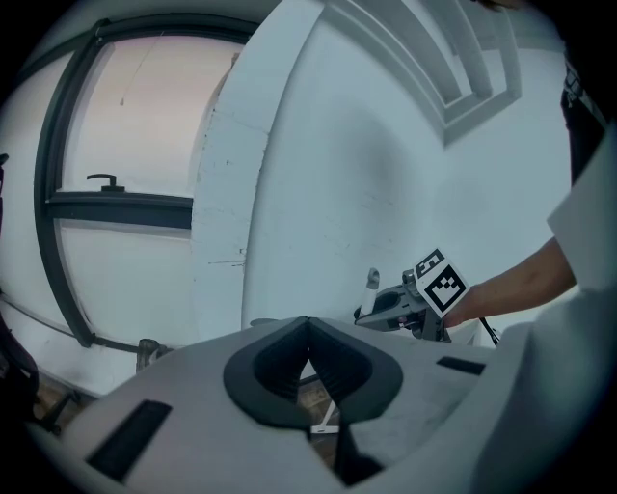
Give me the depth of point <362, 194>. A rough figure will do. 42 cm.
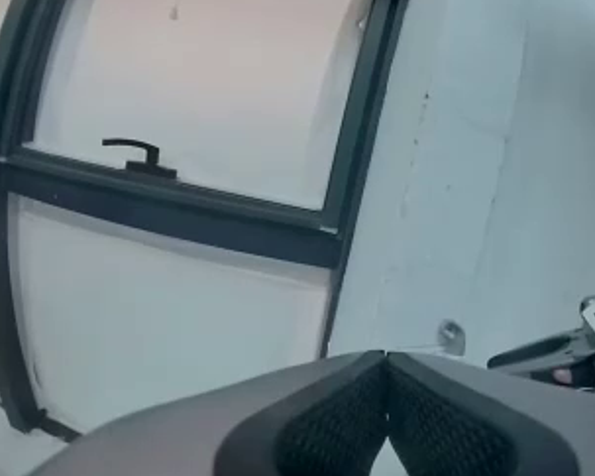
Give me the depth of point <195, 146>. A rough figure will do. 63 cm.
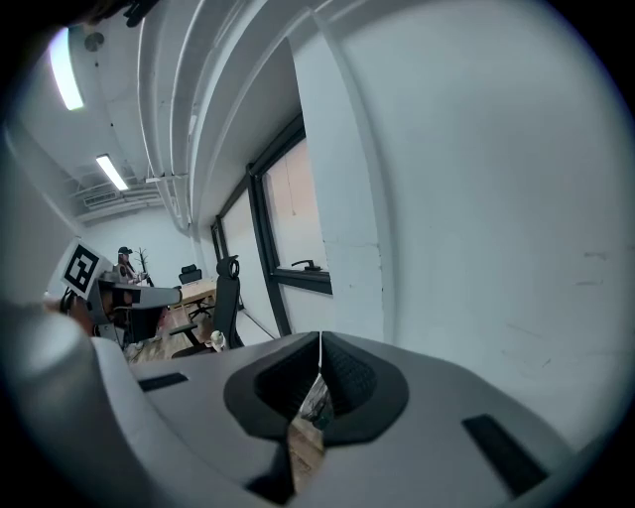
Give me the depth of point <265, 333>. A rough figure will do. 173 cm.
